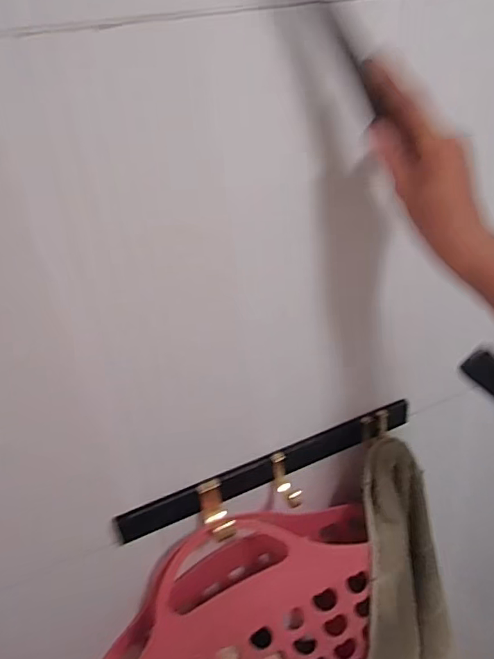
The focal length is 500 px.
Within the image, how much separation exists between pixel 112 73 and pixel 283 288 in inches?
8.95

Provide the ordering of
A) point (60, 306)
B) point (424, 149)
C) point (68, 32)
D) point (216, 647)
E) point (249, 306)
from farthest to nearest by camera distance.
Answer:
point (216, 647), point (249, 306), point (60, 306), point (424, 149), point (68, 32)

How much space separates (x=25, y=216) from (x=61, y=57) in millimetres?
110

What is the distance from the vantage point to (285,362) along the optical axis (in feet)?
1.663

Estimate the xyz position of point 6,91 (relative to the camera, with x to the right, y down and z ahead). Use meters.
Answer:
(-0.154, -0.153, 0.324)

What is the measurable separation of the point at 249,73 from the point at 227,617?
0.518 m

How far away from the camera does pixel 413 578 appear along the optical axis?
2.057 feet

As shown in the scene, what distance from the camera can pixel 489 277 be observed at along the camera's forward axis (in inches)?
14.19

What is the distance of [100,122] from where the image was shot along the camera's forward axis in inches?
14.22

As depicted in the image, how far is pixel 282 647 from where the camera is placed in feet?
1.738

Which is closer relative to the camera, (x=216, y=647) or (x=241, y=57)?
(x=241, y=57)

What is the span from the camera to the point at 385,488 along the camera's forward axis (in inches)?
22.16

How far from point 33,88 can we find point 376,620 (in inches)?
23.20

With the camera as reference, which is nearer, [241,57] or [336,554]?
[241,57]

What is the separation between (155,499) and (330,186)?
348 millimetres

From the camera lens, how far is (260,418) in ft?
1.719

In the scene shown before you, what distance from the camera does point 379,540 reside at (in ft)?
1.761

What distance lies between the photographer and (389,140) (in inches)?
14.74

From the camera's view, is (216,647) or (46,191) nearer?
(46,191)

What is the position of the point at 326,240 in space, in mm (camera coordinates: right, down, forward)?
(75, -83, 471)

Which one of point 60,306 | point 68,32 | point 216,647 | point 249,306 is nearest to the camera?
point 68,32

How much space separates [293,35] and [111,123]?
14.9 cm

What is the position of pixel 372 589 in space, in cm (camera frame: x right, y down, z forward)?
(13.4, 27.8, 53.6)
